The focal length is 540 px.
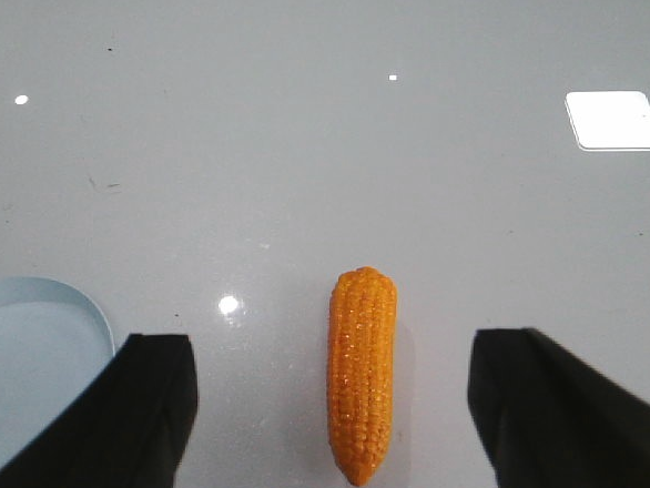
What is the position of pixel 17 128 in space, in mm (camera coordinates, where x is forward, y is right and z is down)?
(554, -313, -118)

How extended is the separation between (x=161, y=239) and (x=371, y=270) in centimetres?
18.8

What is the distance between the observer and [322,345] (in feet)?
1.296

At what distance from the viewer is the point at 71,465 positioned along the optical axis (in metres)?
0.077

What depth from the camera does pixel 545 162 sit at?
48.9 centimetres

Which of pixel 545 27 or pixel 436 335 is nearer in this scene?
pixel 436 335

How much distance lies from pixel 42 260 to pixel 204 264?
5.35 inches

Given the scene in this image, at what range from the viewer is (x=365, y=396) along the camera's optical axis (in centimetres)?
32.9

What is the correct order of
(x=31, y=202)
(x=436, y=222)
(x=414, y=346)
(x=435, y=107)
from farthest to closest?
(x=435, y=107) > (x=31, y=202) > (x=436, y=222) > (x=414, y=346)

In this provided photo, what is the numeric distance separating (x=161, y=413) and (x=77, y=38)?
676mm

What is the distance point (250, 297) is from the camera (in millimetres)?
422

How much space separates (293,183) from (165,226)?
0.385 feet

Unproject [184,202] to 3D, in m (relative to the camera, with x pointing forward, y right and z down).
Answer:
(0.483, -0.125, -0.037)

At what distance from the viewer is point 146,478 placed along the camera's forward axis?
83mm

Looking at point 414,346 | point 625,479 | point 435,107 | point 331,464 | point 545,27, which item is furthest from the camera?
point 545,27

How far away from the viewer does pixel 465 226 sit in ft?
1.483

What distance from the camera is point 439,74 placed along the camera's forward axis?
57.1 centimetres

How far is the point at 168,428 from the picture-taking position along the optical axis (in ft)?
0.308

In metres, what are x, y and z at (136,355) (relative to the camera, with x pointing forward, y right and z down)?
(0.103, -0.035, 0.021)

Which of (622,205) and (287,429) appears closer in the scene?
(287,429)

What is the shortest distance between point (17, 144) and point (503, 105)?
18.95 inches

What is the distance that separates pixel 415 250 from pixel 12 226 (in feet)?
1.137

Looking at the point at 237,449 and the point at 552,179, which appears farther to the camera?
the point at 552,179
